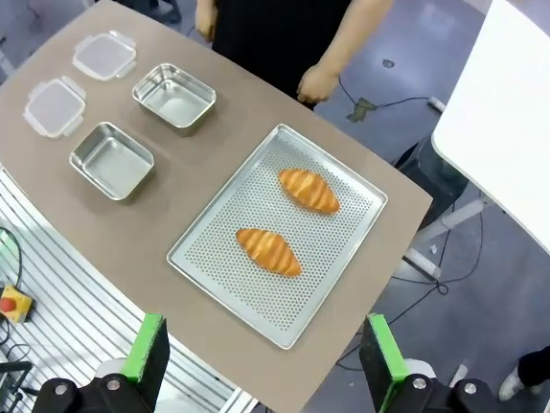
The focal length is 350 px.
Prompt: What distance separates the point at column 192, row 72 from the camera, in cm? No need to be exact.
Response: 84cm

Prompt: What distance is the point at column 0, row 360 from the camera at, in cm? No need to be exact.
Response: 62cm

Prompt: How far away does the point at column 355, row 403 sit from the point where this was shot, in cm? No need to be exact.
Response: 144cm

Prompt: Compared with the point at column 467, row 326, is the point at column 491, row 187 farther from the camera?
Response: Nope

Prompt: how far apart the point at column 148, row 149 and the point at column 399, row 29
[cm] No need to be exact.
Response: 225cm

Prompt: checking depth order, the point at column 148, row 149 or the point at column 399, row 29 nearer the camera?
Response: The point at column 148, row 149

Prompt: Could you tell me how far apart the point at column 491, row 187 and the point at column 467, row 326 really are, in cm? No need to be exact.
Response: 113cm

